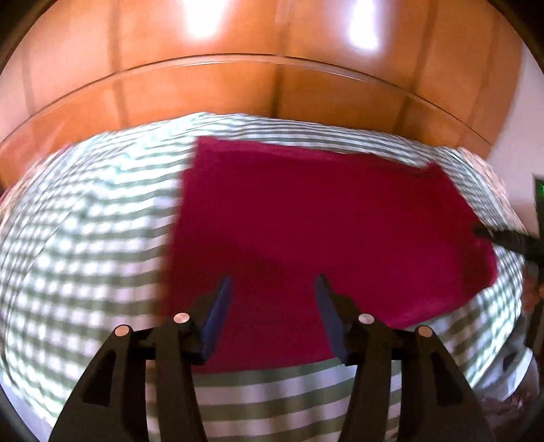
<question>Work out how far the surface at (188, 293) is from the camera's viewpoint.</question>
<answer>About 15.2cm.</answer>
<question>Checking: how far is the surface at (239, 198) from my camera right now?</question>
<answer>About 20.6cm.</answer>
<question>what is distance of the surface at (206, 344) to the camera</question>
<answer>About 6.9cm.</answer>
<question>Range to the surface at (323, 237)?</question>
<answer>About 19.0cm.</answer>
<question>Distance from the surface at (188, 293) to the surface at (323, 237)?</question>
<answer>About 12.8cm.</answer>
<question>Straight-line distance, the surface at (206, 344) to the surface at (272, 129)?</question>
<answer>About 38.1cm.</answer>
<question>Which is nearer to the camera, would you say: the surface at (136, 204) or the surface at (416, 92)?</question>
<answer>The surface at (136, 204).</answer>
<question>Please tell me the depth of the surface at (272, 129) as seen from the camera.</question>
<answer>About 36.7cm.</answer>
